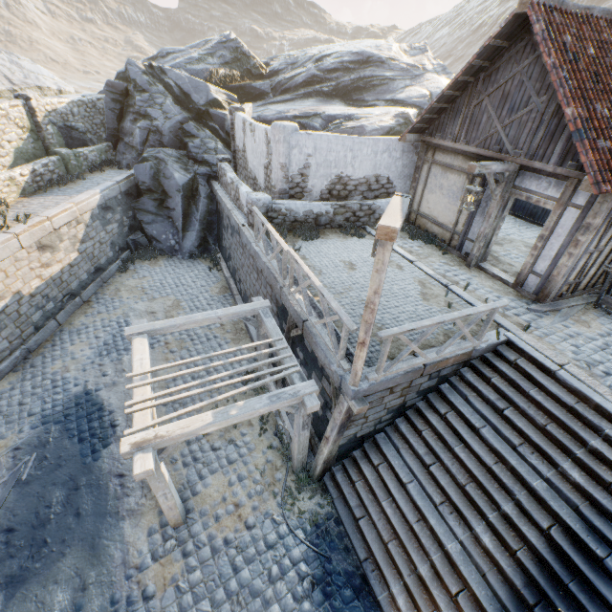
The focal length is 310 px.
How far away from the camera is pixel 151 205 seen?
50.1 feet

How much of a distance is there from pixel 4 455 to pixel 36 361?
324cm

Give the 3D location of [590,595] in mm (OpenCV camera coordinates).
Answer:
(4151, 4221, 4465)

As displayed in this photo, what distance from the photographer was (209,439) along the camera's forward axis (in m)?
7.96

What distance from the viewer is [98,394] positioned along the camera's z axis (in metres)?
8.86

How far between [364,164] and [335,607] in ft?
38.5

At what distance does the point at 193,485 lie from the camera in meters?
7.05

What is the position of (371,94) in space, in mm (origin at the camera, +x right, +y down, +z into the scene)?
(4362, -14103, 20375)

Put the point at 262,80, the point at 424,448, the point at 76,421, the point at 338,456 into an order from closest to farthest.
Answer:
the point at 424,448 < the point at 338,456 < the point at 76,421 < the point at 262,80

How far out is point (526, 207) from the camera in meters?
13.1

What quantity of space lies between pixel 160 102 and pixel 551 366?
1916cm

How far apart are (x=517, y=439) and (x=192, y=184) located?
53.1 feet

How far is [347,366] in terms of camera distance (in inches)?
219

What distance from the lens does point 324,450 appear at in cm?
661

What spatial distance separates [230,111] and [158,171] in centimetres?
458

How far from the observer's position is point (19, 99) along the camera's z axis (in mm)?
12805

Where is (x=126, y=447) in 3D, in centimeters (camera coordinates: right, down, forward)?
(-268, 211, 457)

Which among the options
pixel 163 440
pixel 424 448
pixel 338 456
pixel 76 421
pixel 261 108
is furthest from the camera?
pixel 261 108

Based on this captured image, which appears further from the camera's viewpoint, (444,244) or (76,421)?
(444,244)

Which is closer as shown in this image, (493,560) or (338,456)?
(493,560)

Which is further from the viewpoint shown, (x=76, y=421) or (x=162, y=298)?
(x=162, y=298)

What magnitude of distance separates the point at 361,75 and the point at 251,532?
25.2 m

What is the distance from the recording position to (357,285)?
324 inches
